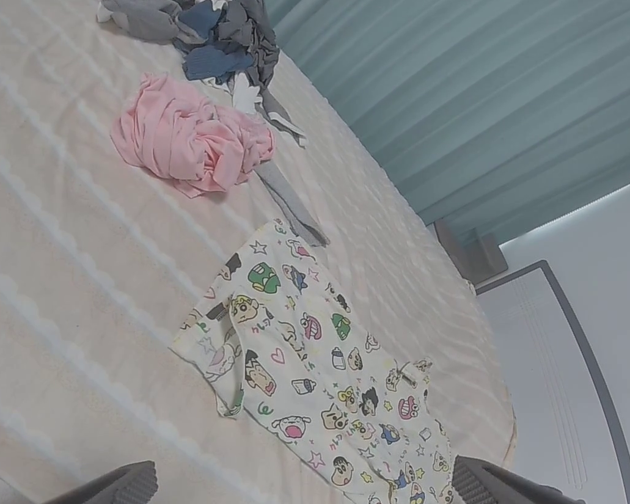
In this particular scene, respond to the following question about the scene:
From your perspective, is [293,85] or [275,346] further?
[293,85]

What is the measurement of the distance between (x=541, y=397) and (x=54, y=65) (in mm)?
1610

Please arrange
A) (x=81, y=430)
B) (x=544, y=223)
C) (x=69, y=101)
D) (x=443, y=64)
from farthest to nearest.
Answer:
(x=544, y=223) > (x=443, y=64) > (x=69, y=101) > (x=81, y=430)

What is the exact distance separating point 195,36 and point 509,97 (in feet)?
4.737

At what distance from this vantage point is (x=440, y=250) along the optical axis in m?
1.366

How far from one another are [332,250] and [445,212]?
1415 mm

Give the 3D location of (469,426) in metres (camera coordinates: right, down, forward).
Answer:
(0.418, 0.446, 0.704)

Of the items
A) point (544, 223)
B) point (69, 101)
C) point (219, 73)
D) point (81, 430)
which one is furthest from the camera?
point (544, 223)

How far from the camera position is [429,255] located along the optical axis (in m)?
1.246

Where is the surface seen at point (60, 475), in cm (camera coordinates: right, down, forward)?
(-21.3, 17.5, 17.2)

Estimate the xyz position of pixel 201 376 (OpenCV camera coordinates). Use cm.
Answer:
(-12.2, 12.9, 30.6)

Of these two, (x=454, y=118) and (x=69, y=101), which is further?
(x=454, y=118)

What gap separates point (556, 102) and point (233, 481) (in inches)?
75.78

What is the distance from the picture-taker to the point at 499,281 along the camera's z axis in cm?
162.9

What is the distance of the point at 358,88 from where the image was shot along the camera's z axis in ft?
4.976

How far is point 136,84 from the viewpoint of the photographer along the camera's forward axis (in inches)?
18.39

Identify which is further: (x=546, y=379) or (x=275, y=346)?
(x=546, y=379)

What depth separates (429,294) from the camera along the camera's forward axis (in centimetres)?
104.8

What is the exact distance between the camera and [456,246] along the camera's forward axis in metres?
1.843

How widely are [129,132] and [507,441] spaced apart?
1214 millimetres

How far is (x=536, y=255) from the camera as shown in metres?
1.616

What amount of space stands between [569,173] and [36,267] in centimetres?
214.9

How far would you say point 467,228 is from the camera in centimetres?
187.0
